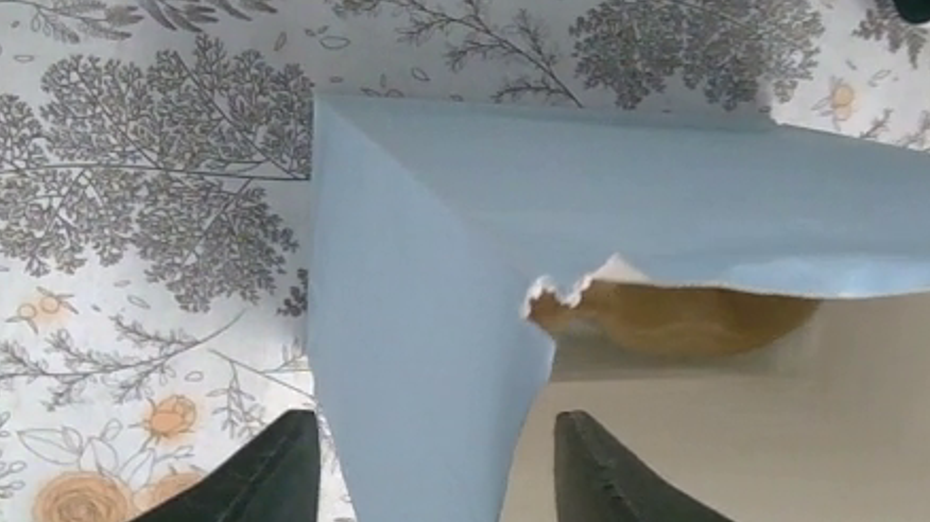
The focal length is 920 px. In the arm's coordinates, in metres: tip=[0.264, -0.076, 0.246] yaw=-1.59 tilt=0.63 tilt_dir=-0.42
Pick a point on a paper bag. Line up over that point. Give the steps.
Paper bag: pixel (427, 329)
Spot straight below the gripper: (441, 417)
Gap right in the picture ≈ 0.006 m
Gap up in the picture ≈ 0.005 m
Picture right, in the arm's axes = (cos(yaw), sin(yaw)) = (cos(-1.59), sin(-1.59)) = (-0.019, -1.000)
Picture up, in the arm's axes = (-sin(yaw), cos(yaw)) = (1.000, -0.019)
Move = gap right × picture right + gap up × picture up = 0.006 × (-0.019, -1.000) + 0.005 × (1.000, -0.019) = (0.005, -0.006) m
Goal = tip + move = (0.264, -0.076) + (0.005, -0.006) = (0.269, -0.082) m
Distance to move = √(0.005² + (-0.006)²) = 0.008 m
Lined up already (within 0.02 m)? 0.008 < 0.02, so yes
